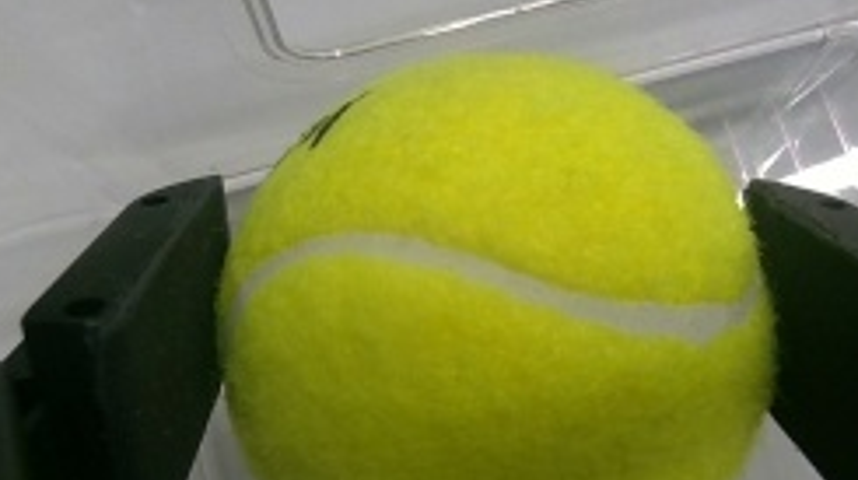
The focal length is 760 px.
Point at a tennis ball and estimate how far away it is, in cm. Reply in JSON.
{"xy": [499, 331], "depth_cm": 7.6}
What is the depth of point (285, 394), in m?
0.086
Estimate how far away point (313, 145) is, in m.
0.091
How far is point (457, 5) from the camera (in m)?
0.153
